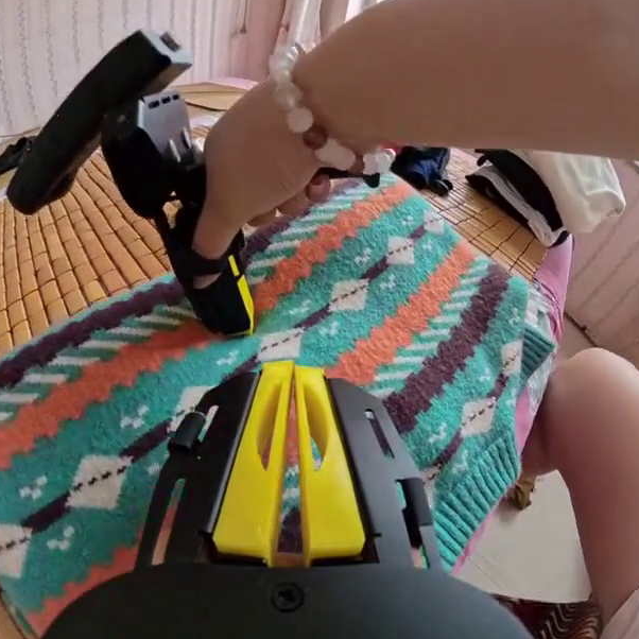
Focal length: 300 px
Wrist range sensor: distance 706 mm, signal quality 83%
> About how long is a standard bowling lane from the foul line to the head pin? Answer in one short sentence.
It is about 18.3 metres (60 feet) long.
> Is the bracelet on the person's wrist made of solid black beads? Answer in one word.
No
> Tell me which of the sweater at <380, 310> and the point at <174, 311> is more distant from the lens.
sweater at <380, 310>
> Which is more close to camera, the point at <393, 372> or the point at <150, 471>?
point at <150, 471>
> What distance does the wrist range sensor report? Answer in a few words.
706 mm
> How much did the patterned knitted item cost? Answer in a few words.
Can't tell from the photo
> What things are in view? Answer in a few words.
Patterned knitwear, two grippers, woven mat, clothes, a person's arm and bracelet
